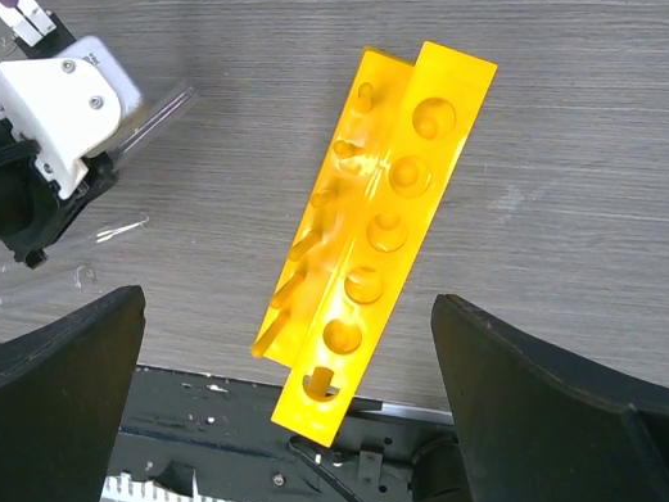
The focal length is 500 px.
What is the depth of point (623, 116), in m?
0.319
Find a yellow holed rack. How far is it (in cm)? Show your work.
Pixel: (408, 116)
Edges: (277, 422), (436, 45)
Size in pixels = sqrt((436 - 277)^2 + (422 - 45)^2) = 409 px
Physical size ≈ 22.5 cm
Distance from the camera = focal length * physical size / size in pixels = 500 * 22.5 / 409 = 27.5 cm
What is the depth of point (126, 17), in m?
0.371
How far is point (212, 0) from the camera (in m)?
0.357
